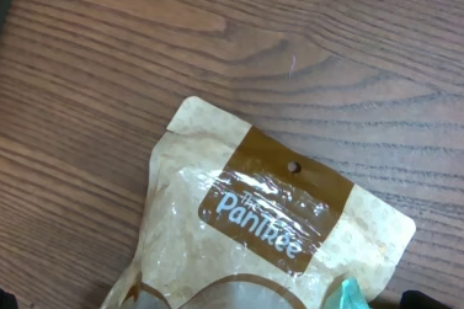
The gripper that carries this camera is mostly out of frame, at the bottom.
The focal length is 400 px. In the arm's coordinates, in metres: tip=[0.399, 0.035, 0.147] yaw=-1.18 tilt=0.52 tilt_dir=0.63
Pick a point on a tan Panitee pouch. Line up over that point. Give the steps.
Tan Panitee pouch: pixel (264, 228)
Going straight down, the gripper lands at: (229, 238)
Error right in the picture ~ 0.019 m
Error up in the picture ~ 0.005 m
Picture right, in the arm's axes = (cos(yaw), sin(yaw)) = (cos(-1.18), sin(-1.18)) = (0.381, -0.925)
Picture up, in the arm's axes = (-sin(yaw), cos(yaw)) = (0.925, 0.381)
Move = error right * picture right + error up * picture up = 0.019 * (0.381, -0.925) + 0.005 * (0.925, 0.381) = (0.012, -0.016) m
Target = tip + move = (0.399, 0.035) + (0.012, -0.016) = (0.411, 0.019) m
Distance to move = sqrt(0.012**2 + (-0.016)**2) = 0.02000 m
Lined up before the move (within 0.02 m)? 0.02000 >= 0.02, so no
